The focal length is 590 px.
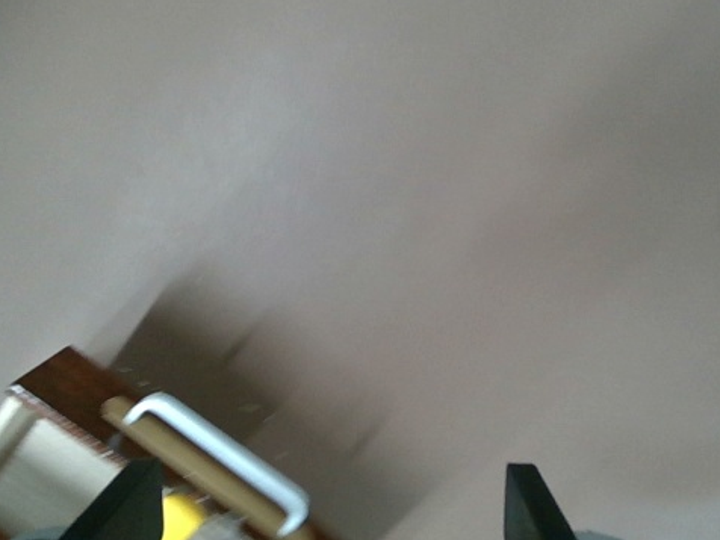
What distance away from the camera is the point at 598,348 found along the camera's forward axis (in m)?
0.575

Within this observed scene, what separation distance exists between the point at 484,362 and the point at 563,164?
0.209 m

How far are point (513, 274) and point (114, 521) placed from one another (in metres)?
0.485

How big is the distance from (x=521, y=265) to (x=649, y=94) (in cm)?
18.9

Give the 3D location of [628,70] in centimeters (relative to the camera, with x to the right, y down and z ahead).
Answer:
(23.5, -17.5, 50.0)

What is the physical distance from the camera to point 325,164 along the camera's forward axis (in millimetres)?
553

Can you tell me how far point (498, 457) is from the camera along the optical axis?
2.037 feet

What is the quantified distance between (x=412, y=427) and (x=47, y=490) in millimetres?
351

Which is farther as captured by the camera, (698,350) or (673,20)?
(698,350)

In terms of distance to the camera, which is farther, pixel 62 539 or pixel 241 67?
pixel 241 67

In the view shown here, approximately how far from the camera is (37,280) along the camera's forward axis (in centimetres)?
61.9

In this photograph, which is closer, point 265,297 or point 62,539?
point 62,539

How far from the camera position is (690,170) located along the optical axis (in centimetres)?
51.7

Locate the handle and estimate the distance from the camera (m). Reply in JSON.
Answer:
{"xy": [226, 446], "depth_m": 0.477}

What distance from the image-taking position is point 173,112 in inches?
21.83

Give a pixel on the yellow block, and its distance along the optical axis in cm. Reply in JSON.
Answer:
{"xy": [182, 528], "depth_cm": 47.5}

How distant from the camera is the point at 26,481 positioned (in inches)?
21.11

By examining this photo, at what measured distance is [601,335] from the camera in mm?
570

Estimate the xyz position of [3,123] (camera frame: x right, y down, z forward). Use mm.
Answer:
(-347, -143, 576)
